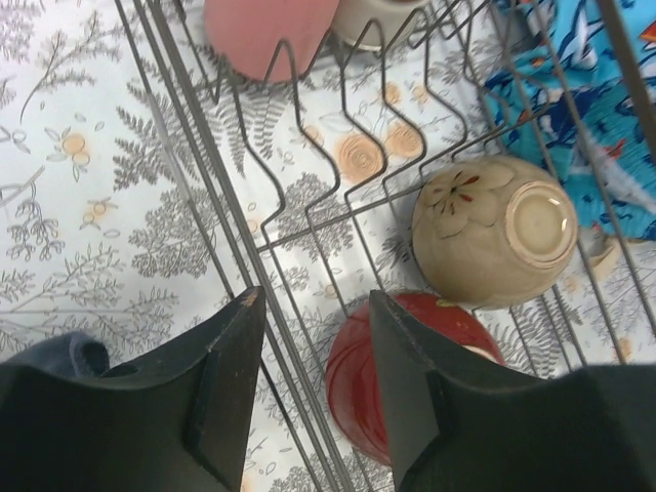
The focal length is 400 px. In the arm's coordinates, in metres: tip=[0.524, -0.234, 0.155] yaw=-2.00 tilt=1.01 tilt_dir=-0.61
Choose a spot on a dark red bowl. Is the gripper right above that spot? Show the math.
Dark red bowl: pixel (352, 381)
Where the gripper would land: (264, 295)
Offset right in the picture ≈ 0.043 m
Offset up in the picture ≈ -0.048 m
Picture right, in the arm's axes = (cos(yaw), sin(yaw)) = (cos(-2.00), sin(-2.00)) = (-0.416, -0.909)
Picture up, in the arm's axes = (-sin(yaw), cos(yaw)) = (0.909, -0.416)
Move = offset right × picture right + offset up × picture up = 0.043 × (-0.416, -0.909) + (-0.048) × (0.909, -0.416) = (-0.062, -0.019) m
Goal = tip + move = (0.524, -0.234) + (-0.062, -0.019) = (0.462, -0.253) m
Length of the move = √((-0.062)² + (-0.019)²) = 0.065 m
Lined up (within 0.02 m)? 0.065 ≥ 0.02, so no
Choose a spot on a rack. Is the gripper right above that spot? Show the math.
Rack: pixel (303, 228)
Where the gripper would land: (264, 295)
Offset right in the picture ≈ 0.027 m
Offset up in the picture ≈ 0.047 m
Picture right, in the arm's axes = (cos(yaw), sin(yaw)) = (cos(-2.00), sin(-2.00)) = (-0.416, -0.909)
Picture up, in the arm's axes = (-sin(yaw), cos(yaw)) = (0.909, -0.416)
Move = offset right × picture right + offset up × picture up = 0.027 × (-0.416, -0.909) + 0.047 × (0.909, -0.416) = (0.031, -0.044) m
Goal = tip + move = (0.524, -0.234) + (0.031, -0.044) = (0.555, -0.278) m
Length of the move = √(0.031² + (-0.044)²) = 0.054 m
Lined up (within 0.02 m)? 0.054 ≥ 0.02, so no
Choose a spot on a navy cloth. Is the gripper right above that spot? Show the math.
Navy cloth: pixel (72, 354)
Where the gripper would land: (264, 295)
Offset right in the picture ≈ -0.111 m
Offset up in the picture ≈ -0.033 m
Picture right, in the arm's axes = (cos(yaw), sin(yaw)) = (cos(-2.00), sin(-2.00)) = (-0.416, -0.909)
Picture up, in the arm's axes = (-sin(yaw), cos(yaw)) = (0.909, -0.416)
Move = offset right × picture right + offset up × picture up = -0.111 × (-0.416, -0.909) + (-0.033) × (0.909, -0.416) = (0.016, 0.115) m
Goal = tip + move = (0.524, -0.234) + (0.016, 0.115) = (0.540, -0.119) m
Length of the move = √(0.016² + 0.115²) = 0.116 m
Lined up (within 0.02 m)? 0.116 ≥ 0.02, so no
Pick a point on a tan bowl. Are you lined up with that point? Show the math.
Tan bowl: pixel (495, 224)
Where the gripper would land: (264, 295)
Offset right in the picture ≈ 0.123 m
Offset up in the picture ≈ 0.042 m
Picture right, in the arm's axes = (cos(yaw), sin(yaw)) = (cos(-2.00), sin(-2.00)) = (-0.416, -0.909)
Picture up, in the arm's axes = (-sin(yaw), cos(yaw)) = (0.909, -0.416)
Move = offset right × picture right + offset up × picture up = 0.123 × (-0.416, -0.909) + 0.042 × (0.909, -0.416) = (-0.013, -0.129) m
Goal = tip + move = (0.524, -0.234) + (-0.013, -0.129) = (0.511, -0.363) m
Length of the move = √((-0.013)² + (-0.129)²) = 0.130 m
Lined up (within 0.02 m)? 0.130 ≥ 0.02, so no
